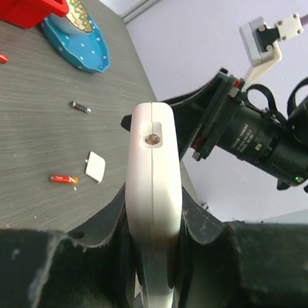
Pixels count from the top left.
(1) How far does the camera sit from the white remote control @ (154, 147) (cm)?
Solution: about 8.7 cm
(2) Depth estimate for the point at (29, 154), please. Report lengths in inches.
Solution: about 12.7 in
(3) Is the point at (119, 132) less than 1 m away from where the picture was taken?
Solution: yep
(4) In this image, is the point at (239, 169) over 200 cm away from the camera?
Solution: nope
